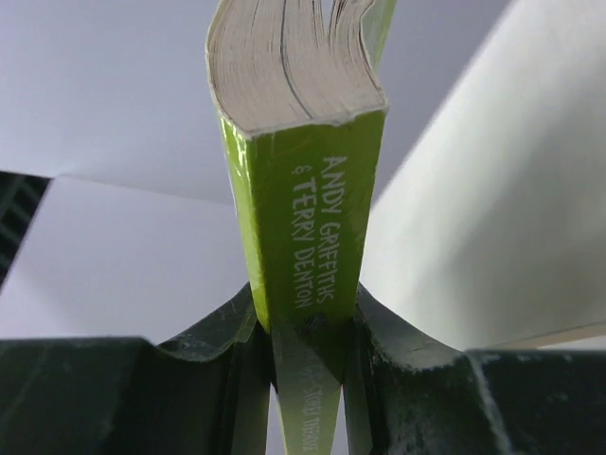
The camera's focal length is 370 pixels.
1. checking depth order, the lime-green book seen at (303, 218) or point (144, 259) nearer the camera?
The lime-green book seen at (303, 218).
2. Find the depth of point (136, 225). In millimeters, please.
Approx. 733 mm.
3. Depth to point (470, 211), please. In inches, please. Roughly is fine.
Approx. 10 in.
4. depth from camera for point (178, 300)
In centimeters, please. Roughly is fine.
Approx. 67 cm.
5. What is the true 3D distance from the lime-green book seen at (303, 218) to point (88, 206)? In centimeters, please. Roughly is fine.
Approx. 81 cm.
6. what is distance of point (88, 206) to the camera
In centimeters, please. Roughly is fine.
Approx. 74 cm.
